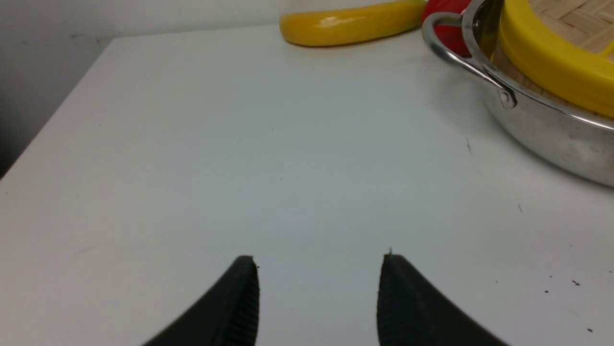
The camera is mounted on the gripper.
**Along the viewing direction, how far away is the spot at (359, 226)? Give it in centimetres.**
29.8cm or so.

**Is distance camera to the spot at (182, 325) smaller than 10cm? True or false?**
True.

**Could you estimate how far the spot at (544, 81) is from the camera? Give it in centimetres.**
It's about 28.6cm away.

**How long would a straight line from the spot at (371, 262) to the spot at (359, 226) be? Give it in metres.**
0.030m

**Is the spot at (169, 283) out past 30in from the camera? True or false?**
False.

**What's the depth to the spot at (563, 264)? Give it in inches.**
Somewhere near 10.3in.

